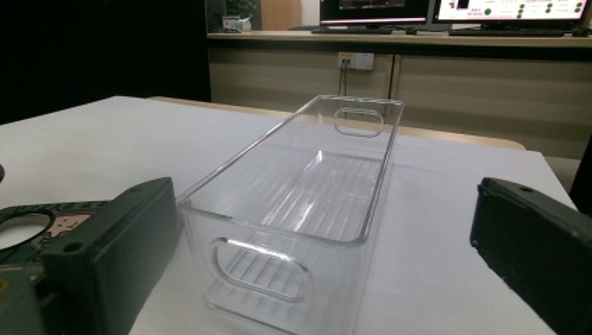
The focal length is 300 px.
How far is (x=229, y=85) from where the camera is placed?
5.960ft

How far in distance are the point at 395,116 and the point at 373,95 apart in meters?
1.288

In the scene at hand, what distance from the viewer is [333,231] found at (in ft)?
0.820

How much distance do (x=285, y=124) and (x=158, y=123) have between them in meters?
0.322

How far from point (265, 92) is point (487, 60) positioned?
1.093 metres

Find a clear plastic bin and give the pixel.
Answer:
(293, 233)

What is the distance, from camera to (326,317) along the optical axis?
0.501 ft

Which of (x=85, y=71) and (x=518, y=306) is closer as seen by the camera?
(x=518, y=306)

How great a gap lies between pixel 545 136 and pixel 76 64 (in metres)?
1.933

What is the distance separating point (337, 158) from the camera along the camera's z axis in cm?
36.9

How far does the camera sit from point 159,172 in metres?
0.348

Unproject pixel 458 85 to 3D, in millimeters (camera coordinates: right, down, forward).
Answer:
(741, -369, 1371)

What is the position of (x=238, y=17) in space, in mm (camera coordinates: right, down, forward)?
(-396, -1030, 2081)

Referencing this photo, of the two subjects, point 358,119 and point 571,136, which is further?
point 571,136

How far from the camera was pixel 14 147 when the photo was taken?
16.67 inches

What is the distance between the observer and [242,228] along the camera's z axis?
142 mm

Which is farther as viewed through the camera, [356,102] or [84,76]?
[84,76]

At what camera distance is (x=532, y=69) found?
1.242m
